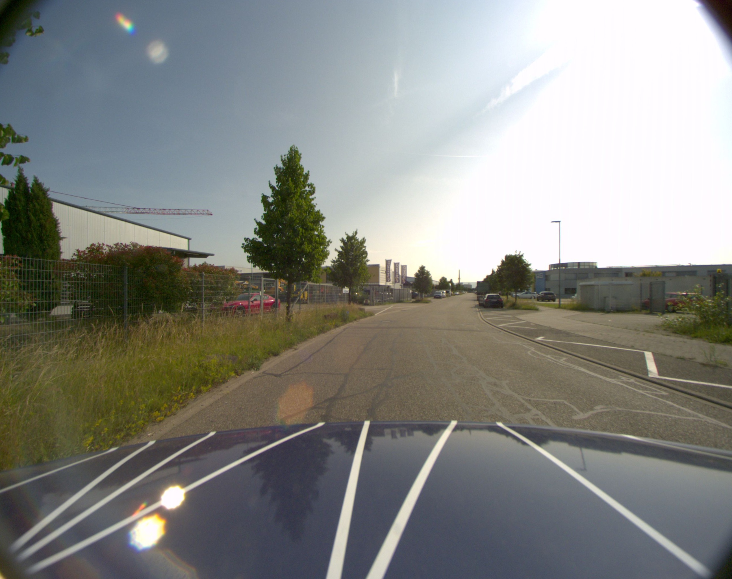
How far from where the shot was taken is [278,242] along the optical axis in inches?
326

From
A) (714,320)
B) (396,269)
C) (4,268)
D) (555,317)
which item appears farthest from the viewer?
(396,269)

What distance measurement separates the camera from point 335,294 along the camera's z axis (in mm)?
20591

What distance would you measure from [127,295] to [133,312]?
2.51 feet

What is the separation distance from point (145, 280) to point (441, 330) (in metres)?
10.3

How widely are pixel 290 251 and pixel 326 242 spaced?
1608 mm

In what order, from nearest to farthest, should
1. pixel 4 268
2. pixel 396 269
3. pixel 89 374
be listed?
pixel 89 374, pixel 4 268, pixel 396 269

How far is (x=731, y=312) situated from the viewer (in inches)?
357

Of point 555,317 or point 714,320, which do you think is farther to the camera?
point 555,317

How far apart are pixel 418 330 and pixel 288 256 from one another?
20.6 feet

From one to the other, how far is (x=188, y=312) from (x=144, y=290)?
5099 mm

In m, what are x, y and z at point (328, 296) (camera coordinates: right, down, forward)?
(-2.84, 0.56, 19.56)

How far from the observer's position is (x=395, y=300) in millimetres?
36219

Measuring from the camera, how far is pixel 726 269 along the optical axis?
51944mm

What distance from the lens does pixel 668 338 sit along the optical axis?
8.66 metres

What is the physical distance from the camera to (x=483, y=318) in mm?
16950

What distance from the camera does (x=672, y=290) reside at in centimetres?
2317

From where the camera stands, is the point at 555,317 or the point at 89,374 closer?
the point at 89,374

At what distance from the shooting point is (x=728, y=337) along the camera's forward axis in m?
7.45

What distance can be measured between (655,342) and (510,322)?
608cm

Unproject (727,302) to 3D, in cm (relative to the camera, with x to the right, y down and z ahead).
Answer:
(1275, 47, 899)

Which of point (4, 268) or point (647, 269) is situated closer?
point (4, 268)

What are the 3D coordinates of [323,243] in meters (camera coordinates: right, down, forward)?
(-1.57, -1.68, 9.41)
